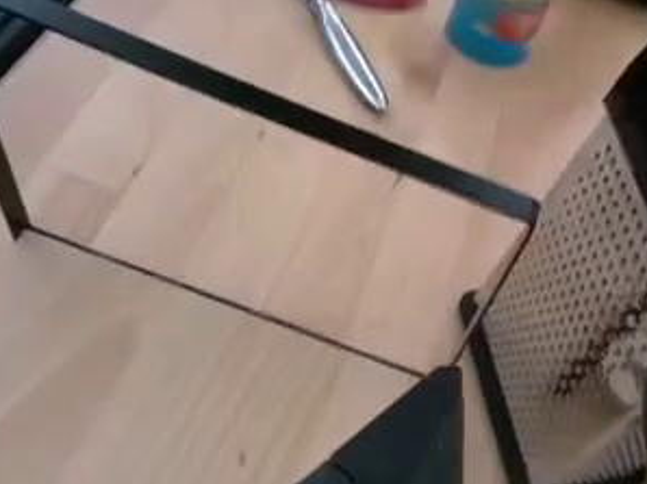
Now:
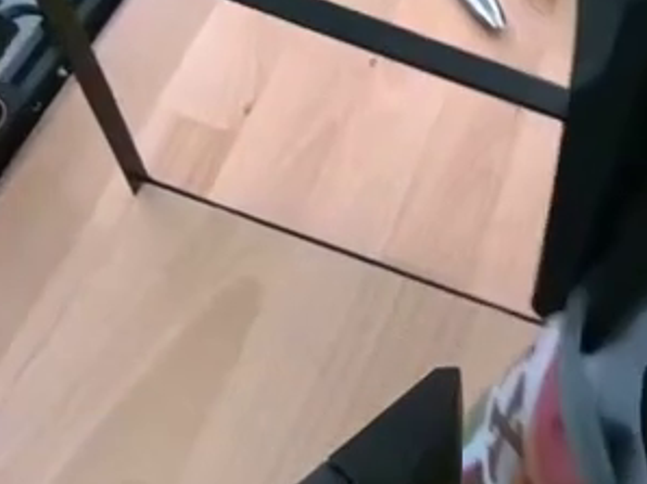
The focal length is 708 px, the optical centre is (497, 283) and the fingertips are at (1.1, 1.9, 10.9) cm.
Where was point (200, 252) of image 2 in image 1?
[79, 296]
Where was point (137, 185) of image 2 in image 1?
[19, 232]
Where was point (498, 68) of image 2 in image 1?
[381, 141]
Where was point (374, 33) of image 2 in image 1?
[267, 104]
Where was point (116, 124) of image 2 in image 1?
[2, 172]
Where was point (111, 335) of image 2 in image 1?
out of view
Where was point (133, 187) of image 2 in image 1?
[14, 234]
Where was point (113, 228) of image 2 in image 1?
out of view
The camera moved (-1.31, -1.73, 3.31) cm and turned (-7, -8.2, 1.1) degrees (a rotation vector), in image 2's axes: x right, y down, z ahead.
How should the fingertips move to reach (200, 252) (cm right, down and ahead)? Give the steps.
In image 1: (79, 296)
Lens distortion: small
Without the rotation = (79, 296) rotated by (7, 8.2, -1.1) degrees = (204, 218)
Parallax in y = 218 − 252 = -34 px
Pixels from centre = 218 − 283 = -65 px
Depth = (focal length × move down − pixels from centre × move ahead) ÷ parallax = (708 × (-1.73) − (-65) × 3.31) ÷ (-34) = (-1224.84 − (-215.15)) ÷ (-34) = -1009.69 ÷ (-34) = 29.7 cm
Right of the camera = (x − centre x) × depth ÷ focal length = (200 − 497) × 29.7 ÷ 708 = -12.5 cm
Down from the camera = (y − centre y) × depth ÷ focal length = (252 − 283) × 29.7 ÷ 708 = -1.3 cm
Offset = (right, down, depth) − fingertips = (-12.5, -1.3, 29.7) − (1.1, 1.9, 10.9) = (-13.6, -3.2, 18.8) cm
Between the fingers? no
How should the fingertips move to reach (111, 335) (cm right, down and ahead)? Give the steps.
In image 1: out of view, so can't triangulate
Depth by eye ≈ 27.4 cm
Right of the camera ≈ -15.1 cm
Down from the camera ≈ 2.0 cm
Offset = (right, down, depth) − fingertips = (-15.1, 2.0, 27.4) − (1.1, 1.9, 10.9) = (-16.2, 0.1, 16.5) cm
Between the fingers? no
